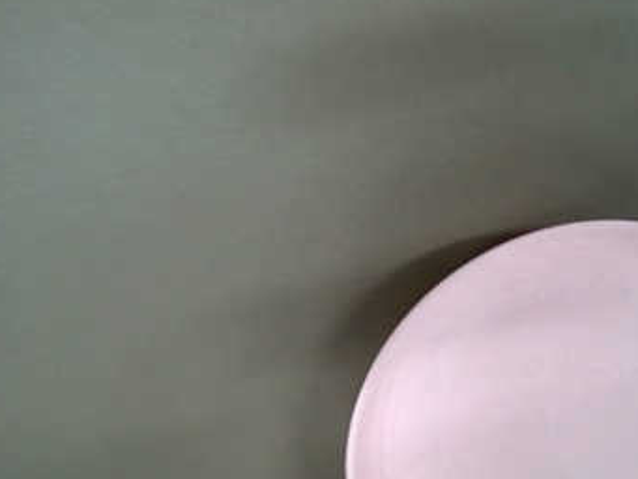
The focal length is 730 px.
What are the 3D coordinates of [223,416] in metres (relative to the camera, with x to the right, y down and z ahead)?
(-0.040, 0.075, 0.311)

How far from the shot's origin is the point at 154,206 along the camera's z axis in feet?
0.96

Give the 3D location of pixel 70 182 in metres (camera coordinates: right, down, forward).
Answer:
(-0.092, -0.020, 0.292)

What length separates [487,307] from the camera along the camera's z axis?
0.952ft

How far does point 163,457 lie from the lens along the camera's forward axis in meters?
0.32

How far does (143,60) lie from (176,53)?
0.01 m

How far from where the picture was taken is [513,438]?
30.5 cm

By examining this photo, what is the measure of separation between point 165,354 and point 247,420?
0.04 metres

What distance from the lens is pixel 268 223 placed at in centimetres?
29.4

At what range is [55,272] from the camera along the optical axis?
0.982 ft

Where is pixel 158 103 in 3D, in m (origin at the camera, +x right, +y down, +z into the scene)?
(-0.058, -0.049, 0.286)

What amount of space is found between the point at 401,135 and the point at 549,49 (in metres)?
0.07

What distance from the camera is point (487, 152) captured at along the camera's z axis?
0.940 feet

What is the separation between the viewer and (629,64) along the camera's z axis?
0.912 feet

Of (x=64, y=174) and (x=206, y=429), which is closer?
(x=64, y=174)

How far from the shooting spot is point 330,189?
0.29 m

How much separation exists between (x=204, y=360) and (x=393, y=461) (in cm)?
9.0

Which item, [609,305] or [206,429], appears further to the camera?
[206,429]

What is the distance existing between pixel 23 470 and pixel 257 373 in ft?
0.35

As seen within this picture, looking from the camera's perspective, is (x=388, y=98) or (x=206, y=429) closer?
(x=388, y=98)

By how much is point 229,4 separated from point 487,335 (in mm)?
161
